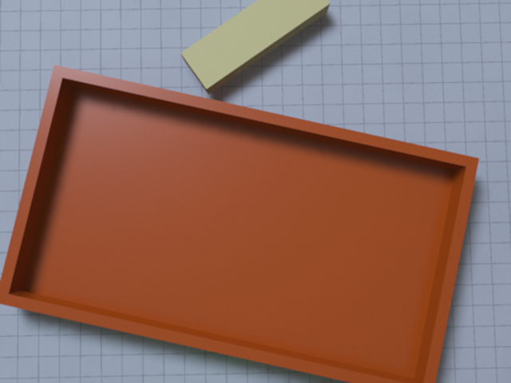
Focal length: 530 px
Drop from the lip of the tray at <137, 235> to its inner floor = 0.5 inches
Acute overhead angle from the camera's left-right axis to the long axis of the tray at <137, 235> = 12 degrees
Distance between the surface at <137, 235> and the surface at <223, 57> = 3.8 inches
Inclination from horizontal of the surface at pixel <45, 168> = 90 degrees
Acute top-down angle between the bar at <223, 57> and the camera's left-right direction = 35 degrees
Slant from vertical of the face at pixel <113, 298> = 90 degrees
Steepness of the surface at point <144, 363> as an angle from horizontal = 0 degrees
